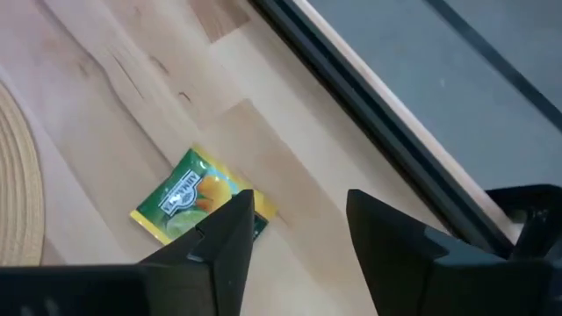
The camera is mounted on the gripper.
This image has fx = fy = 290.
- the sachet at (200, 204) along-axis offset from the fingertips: 7.5 centimeters
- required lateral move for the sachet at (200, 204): Left
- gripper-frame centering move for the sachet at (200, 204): Left: 6.5 centimeters / down: 4.3 centimeters
